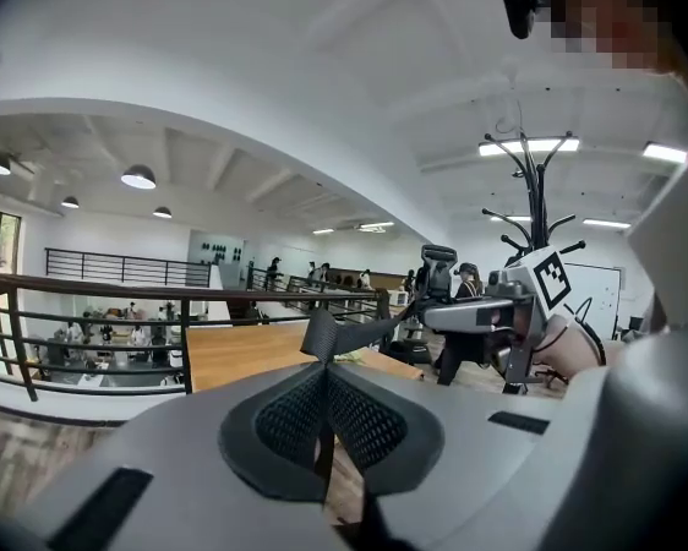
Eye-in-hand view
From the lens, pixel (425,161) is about 3.03 metres away.
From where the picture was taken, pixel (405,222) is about 2.88 metres away.
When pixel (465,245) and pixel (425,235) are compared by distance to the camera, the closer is pixel (425,235).
